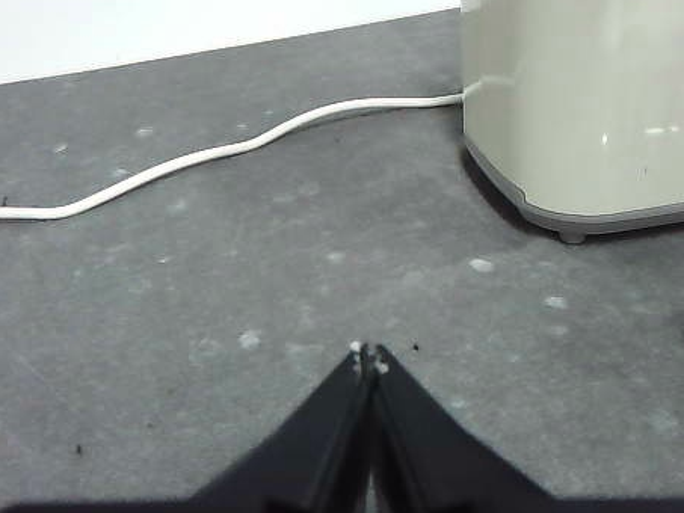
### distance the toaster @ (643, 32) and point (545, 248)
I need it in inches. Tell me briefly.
I'd say 4.7 inches.

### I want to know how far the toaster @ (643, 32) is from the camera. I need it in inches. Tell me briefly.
11.3 inches, roughly.

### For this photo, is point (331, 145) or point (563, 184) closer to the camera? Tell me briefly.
Point (563, 184), I think.

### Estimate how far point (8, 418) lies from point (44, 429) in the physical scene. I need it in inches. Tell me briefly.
Looks like 0.8 inches.

